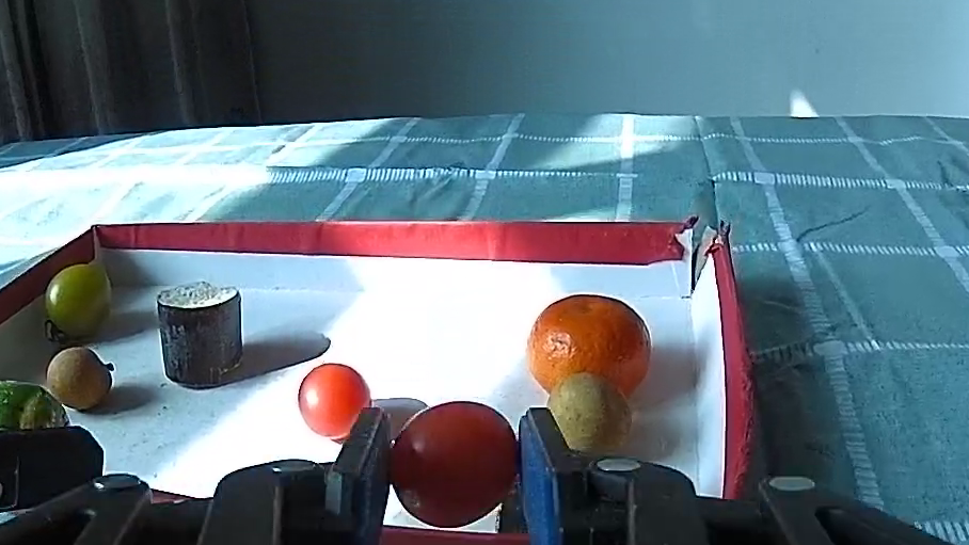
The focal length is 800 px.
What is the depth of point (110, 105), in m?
1.11
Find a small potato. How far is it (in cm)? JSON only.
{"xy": [590, 413], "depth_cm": 23.9}
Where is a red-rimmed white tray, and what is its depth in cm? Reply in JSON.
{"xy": [734, 338], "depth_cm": 25.5}
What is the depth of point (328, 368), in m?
0.28
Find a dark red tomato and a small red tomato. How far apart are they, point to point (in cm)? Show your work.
Dark red tomato: pixel (454, 463), depth ~ 13.1 cm
Small red tomato: pixel (334, 399), depth ~ 26.8 cm
Difference in the image plane ~ 4.4 cm
Depth difference = 26.8 - 13.1 = 13.7 cm
Straight-line distance = sqrt(difference in the image plane**2 + depth difference**2) = sqrt(4.4**2 + 13.7**2) = 14.4 cm
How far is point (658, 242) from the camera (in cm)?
34.1
